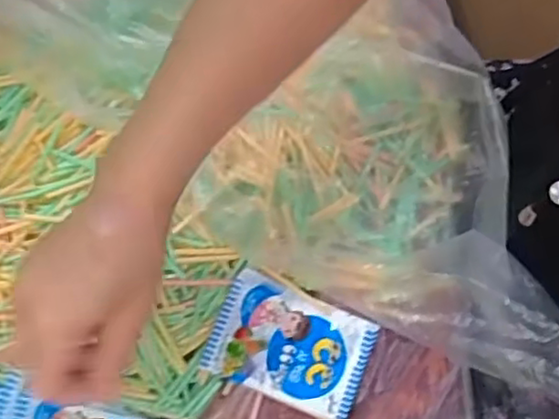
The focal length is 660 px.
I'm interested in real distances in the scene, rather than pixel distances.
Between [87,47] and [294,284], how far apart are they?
22.1 cm

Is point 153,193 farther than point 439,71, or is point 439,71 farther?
point 439,71

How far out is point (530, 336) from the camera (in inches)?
13.97

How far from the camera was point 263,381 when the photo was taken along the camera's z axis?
17.52 inches

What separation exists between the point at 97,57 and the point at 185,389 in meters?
0.24

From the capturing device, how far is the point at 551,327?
35.3 cm

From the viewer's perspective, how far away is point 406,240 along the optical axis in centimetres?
45.7

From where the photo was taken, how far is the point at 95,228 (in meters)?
0.33

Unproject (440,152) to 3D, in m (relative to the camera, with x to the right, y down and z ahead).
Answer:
(0.120, -0.042, 0.491)

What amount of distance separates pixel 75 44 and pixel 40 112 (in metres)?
0.06

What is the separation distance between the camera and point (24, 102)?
535 millimetres

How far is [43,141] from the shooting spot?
0.49 m

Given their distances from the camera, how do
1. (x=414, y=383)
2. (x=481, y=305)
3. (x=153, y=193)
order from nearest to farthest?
(x=153, y=193), (x=481, y=305), (x=414, y=383)

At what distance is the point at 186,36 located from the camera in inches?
12.52

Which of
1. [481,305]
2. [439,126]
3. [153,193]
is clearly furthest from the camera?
[439,126]

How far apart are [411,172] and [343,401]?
16.9 centimetres

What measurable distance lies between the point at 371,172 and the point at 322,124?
5.0 cm

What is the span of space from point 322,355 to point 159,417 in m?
0.12

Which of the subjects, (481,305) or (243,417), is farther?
(243,417)

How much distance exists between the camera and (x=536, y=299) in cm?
36.9

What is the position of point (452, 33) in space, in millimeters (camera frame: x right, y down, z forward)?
(124, -126, 471)

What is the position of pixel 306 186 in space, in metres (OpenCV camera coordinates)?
(0.019, -0.016, 0.466)
